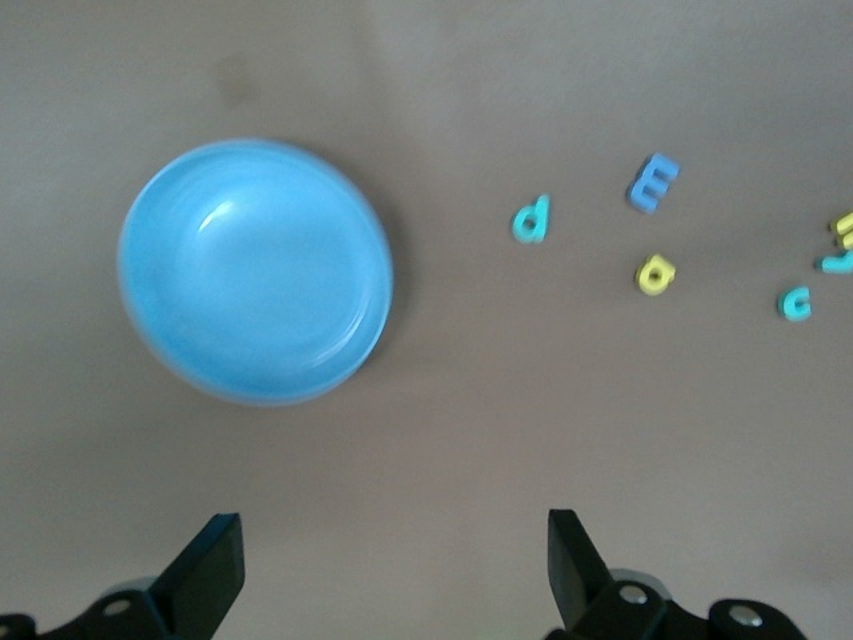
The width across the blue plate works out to 196 mm.
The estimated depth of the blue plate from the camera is 402 mm.
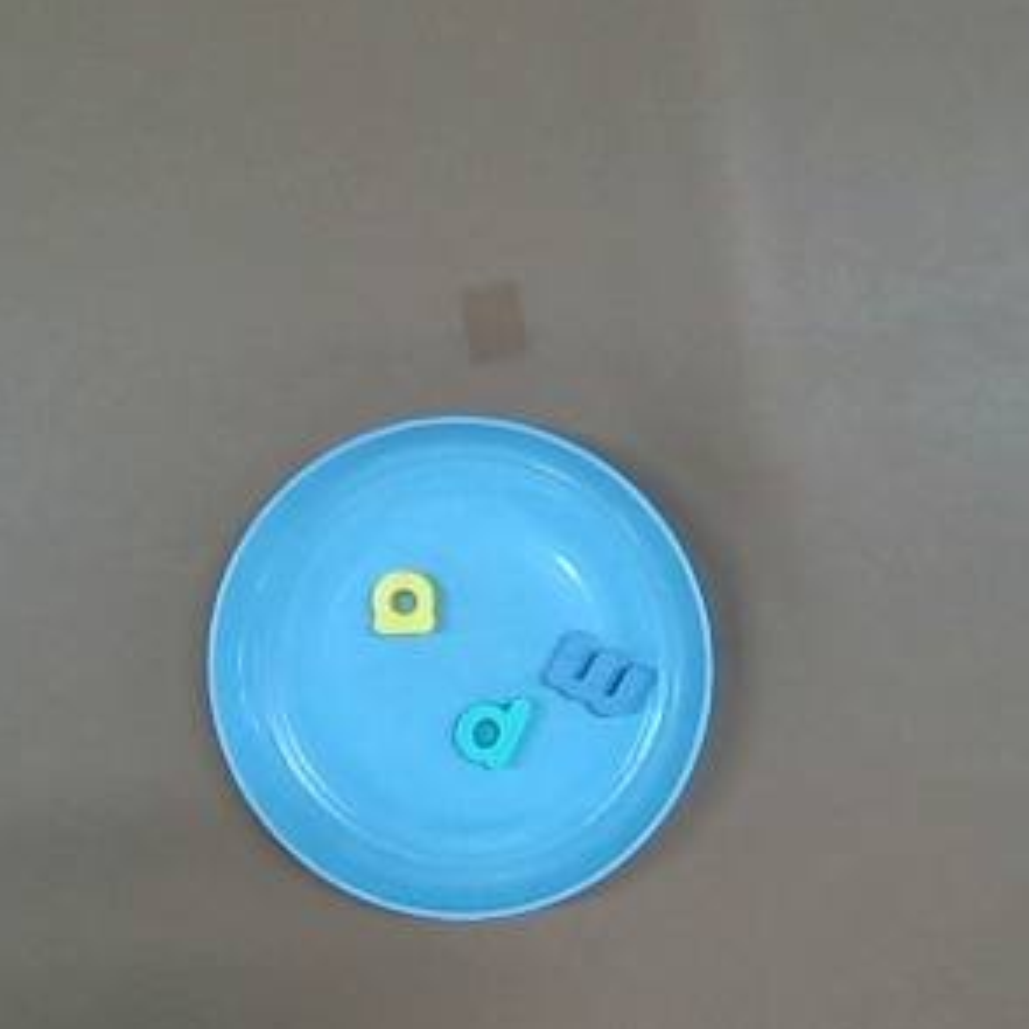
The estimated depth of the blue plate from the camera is 555 mm.
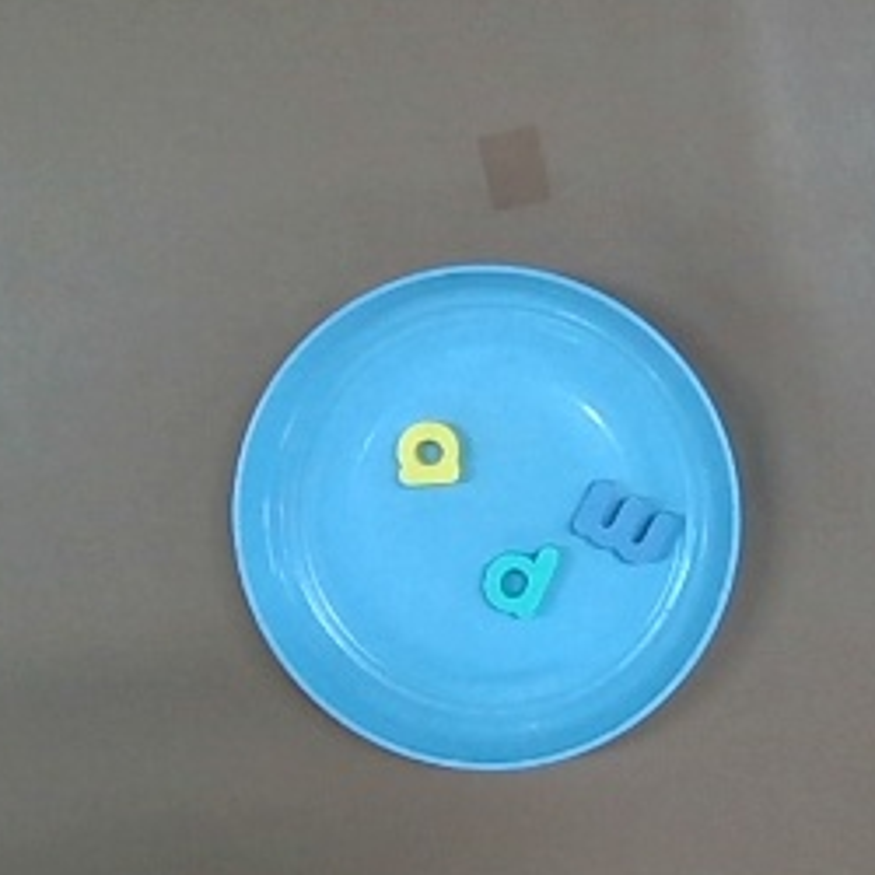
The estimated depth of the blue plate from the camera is 553 mm.
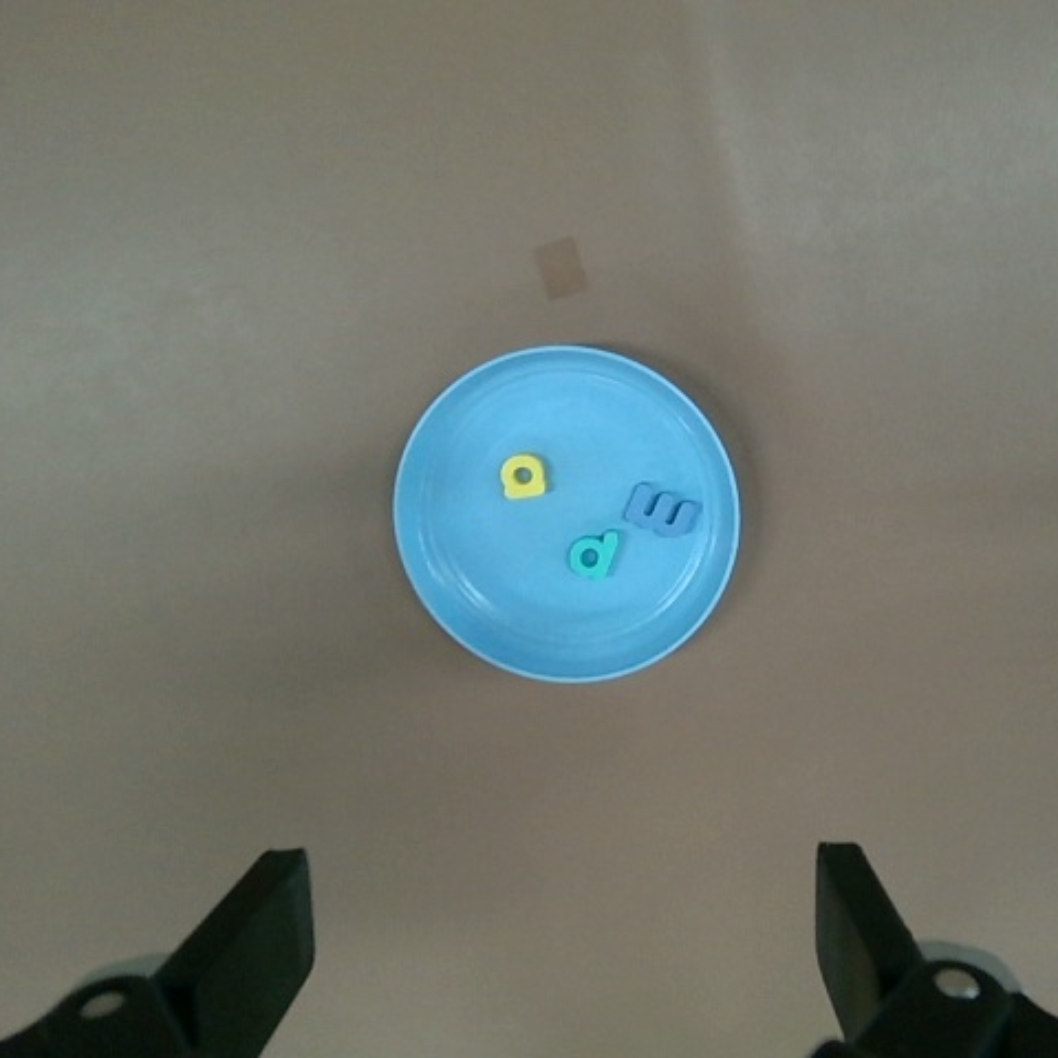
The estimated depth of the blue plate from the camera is 518 mm.
